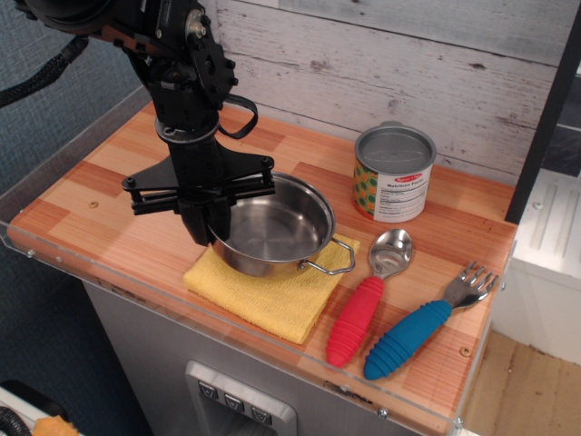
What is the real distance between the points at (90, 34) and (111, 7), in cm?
5.5
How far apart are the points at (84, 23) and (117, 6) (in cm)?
1.4
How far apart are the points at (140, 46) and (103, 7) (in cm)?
5.7
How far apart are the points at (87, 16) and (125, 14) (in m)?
0.028
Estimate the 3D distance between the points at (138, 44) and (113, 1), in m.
0.058
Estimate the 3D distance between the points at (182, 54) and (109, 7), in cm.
7.3
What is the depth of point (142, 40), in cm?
25.8
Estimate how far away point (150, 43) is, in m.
0.261
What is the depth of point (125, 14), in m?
0.243
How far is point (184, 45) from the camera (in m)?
0.287
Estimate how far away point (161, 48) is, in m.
0.272
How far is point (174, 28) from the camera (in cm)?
27.3
